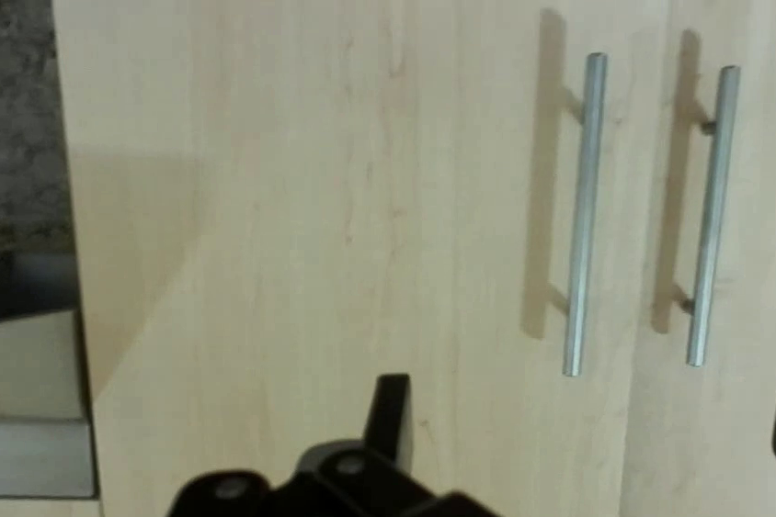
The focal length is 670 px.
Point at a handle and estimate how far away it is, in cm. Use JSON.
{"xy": [599, 61], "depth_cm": 43.9}
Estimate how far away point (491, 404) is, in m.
0.519
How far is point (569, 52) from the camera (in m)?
0.462
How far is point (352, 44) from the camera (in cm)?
45.9
